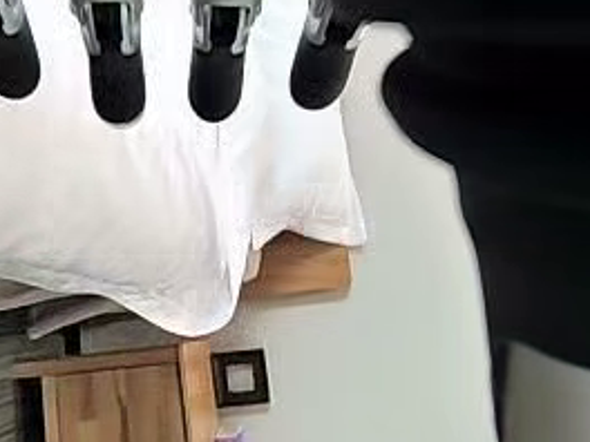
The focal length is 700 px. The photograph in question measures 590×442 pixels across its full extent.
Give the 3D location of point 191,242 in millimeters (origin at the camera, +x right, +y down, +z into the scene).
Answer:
(-115, 24, 758)

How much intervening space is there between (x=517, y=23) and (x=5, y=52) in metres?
0.117

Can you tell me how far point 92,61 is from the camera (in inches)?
6.50

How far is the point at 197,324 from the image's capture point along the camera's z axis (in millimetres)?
965

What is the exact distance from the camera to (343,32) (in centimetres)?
16.4

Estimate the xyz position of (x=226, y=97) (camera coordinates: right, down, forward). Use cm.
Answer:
(-1.8, -3.2, 18.3)

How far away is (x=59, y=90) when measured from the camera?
1.306 feet

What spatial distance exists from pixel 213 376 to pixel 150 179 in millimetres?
1272

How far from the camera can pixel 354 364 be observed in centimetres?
177.5

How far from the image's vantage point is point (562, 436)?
0.304ft

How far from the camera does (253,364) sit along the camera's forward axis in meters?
1.783

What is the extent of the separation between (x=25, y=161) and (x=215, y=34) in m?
0.251

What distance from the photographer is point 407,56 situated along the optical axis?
7.9 cm

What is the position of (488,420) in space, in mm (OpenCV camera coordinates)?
(463, 489, 1740)

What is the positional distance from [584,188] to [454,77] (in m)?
0.016

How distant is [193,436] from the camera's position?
146.2 centimetres
